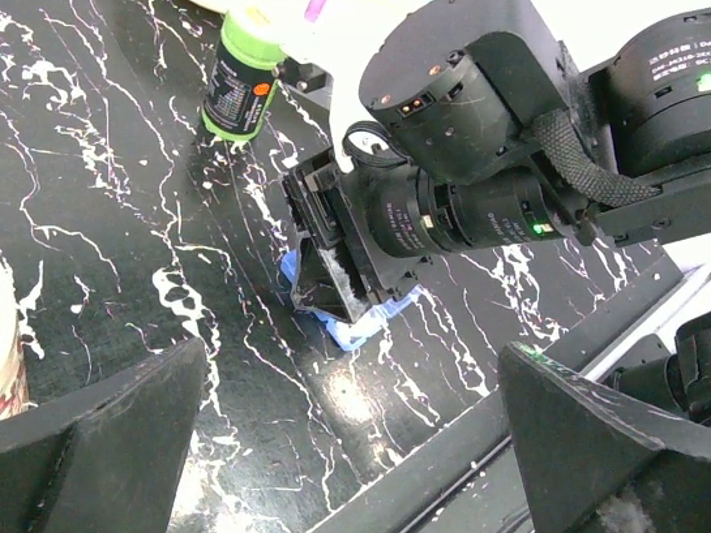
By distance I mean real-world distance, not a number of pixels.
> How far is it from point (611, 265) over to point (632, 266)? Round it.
4 centimeters
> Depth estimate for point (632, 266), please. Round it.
60 centimeters
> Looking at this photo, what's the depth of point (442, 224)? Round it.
26 centimeters
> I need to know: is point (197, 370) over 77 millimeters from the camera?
yes
